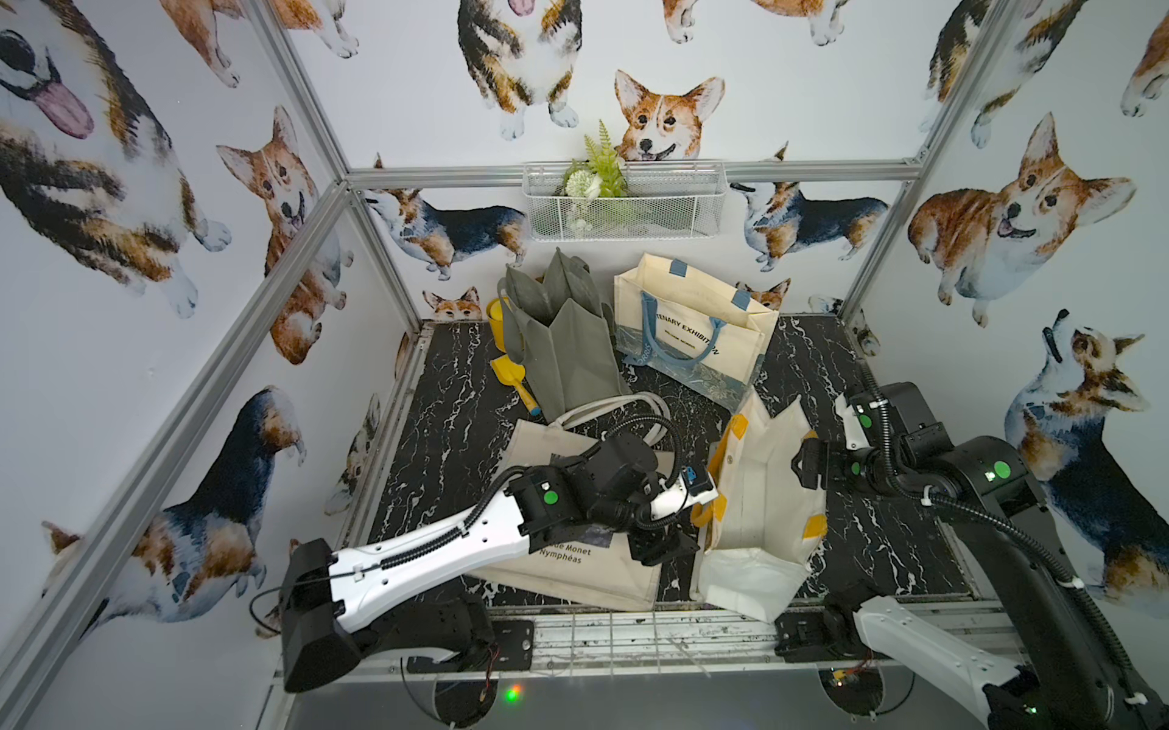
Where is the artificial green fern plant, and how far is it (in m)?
(600, 175), 0.834 m
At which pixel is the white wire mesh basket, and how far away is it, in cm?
(662, 199), 86.0 cm
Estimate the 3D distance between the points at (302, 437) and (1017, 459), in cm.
99.4
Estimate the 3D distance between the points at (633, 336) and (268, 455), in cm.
74.1
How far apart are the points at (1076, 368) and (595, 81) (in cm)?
90.1
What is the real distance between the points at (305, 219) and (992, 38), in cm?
123.3
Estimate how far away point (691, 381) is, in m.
1.088
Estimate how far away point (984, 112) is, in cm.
81.9
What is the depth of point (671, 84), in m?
0.843
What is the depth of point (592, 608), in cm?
80.7
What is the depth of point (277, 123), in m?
0.777
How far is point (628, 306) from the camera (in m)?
1.021
